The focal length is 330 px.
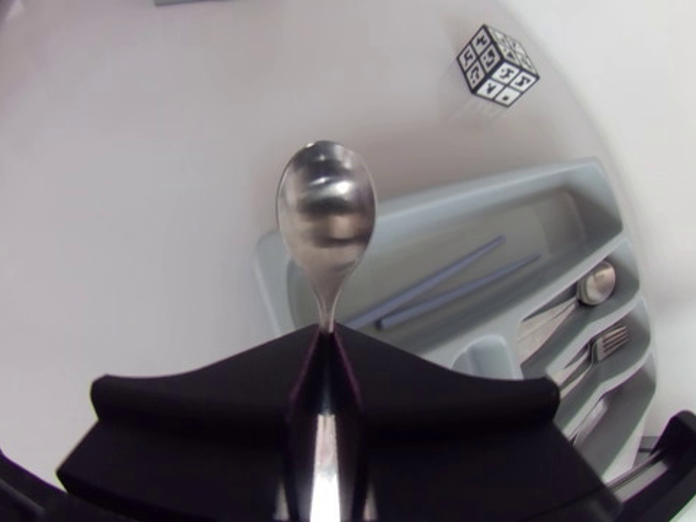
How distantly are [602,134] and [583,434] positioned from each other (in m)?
0.504

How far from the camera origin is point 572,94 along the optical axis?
1.437 feet

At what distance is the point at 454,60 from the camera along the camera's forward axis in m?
0.315

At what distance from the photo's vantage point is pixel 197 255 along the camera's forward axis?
0.177 m

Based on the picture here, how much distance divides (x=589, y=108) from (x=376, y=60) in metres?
0.465

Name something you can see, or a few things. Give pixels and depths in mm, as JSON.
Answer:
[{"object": "spoon", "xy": [325, 219], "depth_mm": 94}]

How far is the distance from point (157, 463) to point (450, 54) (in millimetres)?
417

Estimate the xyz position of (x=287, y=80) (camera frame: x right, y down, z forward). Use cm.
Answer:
(-4.6, -14.2, 22.9)

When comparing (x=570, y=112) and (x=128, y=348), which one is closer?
(x=128, y=348)

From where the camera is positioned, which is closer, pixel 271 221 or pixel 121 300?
pixel 121 300

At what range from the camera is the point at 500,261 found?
251 millimetres

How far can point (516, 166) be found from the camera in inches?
11.70

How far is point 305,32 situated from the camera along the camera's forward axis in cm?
25.1

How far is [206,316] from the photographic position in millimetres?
171

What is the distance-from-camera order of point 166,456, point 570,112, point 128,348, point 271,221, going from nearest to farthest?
point 166,456 → point 128,348 → point 271,221 → point 570,112

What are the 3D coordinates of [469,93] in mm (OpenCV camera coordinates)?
(132, -177, 303)

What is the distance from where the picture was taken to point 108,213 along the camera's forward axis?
0.162m

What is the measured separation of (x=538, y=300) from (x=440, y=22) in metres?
0.367
